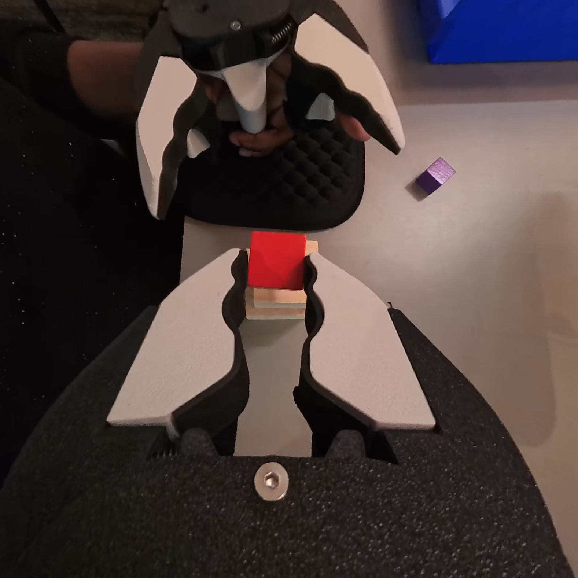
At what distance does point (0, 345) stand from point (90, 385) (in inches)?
8.33

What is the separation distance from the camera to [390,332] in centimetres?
8.7

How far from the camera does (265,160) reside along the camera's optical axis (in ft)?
0.848

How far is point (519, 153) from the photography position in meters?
0.302

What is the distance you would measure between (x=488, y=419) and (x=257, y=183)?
234 mm

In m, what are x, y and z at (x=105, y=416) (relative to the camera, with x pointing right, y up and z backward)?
(-0.039, -0.027, -0.062)

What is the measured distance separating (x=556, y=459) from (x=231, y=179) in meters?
0.361

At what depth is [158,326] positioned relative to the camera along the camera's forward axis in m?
0.084

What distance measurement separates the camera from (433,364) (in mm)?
78

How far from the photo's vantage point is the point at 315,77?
0.533 ft

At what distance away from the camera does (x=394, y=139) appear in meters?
0.154

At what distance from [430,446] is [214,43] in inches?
8.17

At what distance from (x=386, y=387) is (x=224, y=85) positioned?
0.696 feet

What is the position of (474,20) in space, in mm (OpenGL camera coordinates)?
(162, 237, -259)

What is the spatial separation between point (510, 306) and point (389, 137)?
0.214 metres

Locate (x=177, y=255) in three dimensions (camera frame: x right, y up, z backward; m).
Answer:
(-0.104, 0.032, -0.266)

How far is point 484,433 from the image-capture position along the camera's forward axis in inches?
2.52

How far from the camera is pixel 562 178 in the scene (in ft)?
0.989
